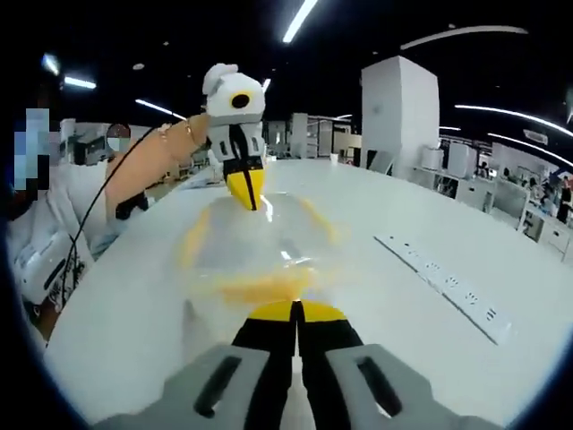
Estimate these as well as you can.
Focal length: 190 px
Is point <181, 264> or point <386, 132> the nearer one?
point <181, 264>
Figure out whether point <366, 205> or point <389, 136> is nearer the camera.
point <366, 205>
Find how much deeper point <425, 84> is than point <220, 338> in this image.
approx. 188.7 centimeters
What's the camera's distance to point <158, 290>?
approx. 18.8 centimeters
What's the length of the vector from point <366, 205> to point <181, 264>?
approx. 47.3 centimeters
